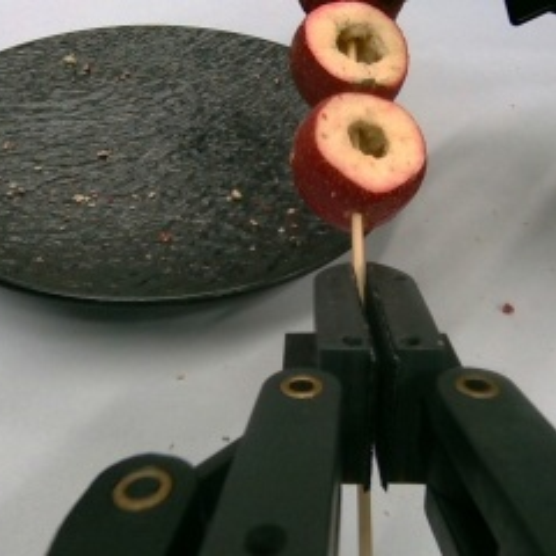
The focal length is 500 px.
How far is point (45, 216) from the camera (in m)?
0.191
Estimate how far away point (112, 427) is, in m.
0.152
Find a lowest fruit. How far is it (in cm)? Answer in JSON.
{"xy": [357, 158], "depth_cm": 9.5}
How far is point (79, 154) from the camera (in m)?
0.222
